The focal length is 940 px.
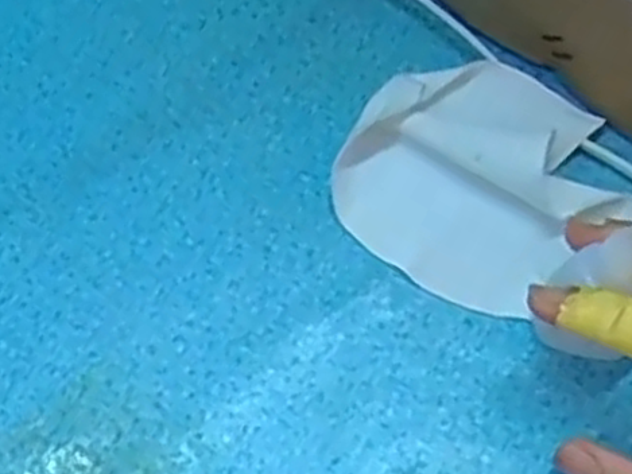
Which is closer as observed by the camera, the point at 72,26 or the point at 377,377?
the point at 377,377

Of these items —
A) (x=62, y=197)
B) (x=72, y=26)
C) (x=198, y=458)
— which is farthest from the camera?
(x=72, y=26)

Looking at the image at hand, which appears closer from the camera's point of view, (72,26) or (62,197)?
(62,197)

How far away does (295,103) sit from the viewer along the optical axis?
395 mm

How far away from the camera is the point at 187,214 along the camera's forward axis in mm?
366

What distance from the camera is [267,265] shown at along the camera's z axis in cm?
35.6

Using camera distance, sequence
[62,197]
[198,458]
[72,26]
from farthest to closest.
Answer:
[72,26] > [62,197] > [198,458]

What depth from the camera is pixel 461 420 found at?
0.328 meters

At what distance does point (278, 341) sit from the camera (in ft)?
1.116

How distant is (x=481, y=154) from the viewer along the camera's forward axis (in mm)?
363

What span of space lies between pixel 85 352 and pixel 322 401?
0.087 meters

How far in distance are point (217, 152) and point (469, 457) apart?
15.3 cm

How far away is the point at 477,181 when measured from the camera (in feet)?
1.191

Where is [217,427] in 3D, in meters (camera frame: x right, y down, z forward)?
(-0.034, 0.065, 0.324)

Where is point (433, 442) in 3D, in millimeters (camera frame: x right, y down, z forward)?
(39, 69, 324)

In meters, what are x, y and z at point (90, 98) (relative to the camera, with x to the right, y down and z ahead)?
(-0.097, -0.059, 0.394)

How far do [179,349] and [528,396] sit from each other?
122 mm

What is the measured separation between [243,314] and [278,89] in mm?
106

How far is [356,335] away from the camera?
343mm

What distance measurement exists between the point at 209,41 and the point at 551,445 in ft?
0.718

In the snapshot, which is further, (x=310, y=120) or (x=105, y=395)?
(x=310, y=120)

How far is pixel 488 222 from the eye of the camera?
0.364m
